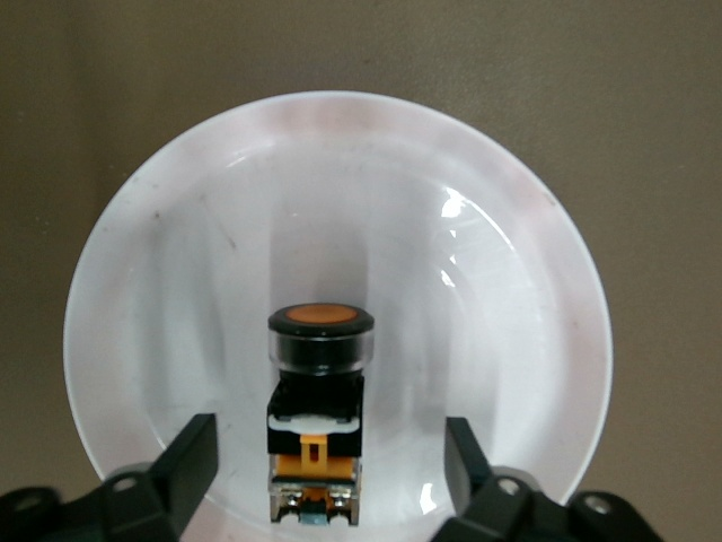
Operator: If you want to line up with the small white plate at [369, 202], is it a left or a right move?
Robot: right
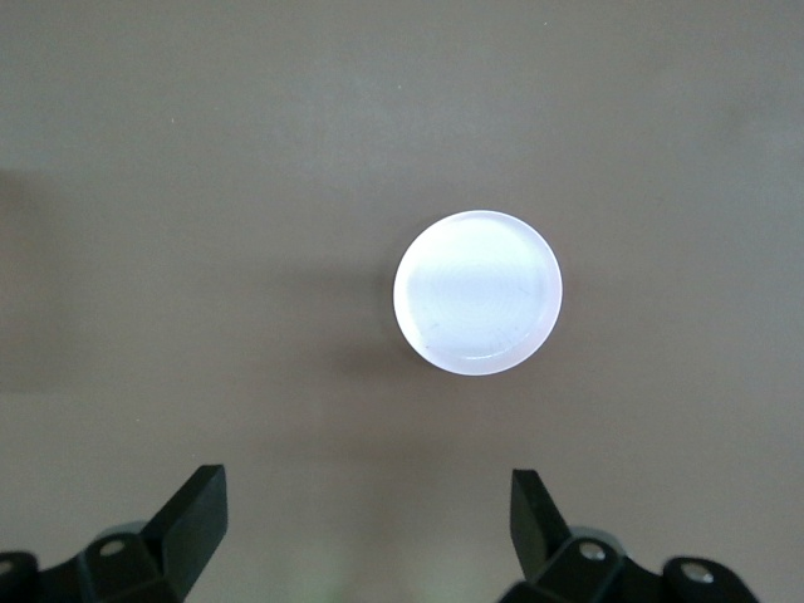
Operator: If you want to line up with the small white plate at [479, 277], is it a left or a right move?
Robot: right
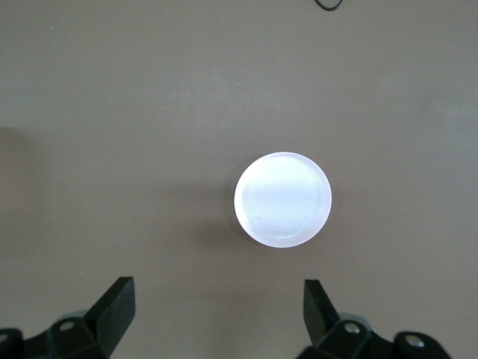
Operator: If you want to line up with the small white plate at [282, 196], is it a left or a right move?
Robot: right
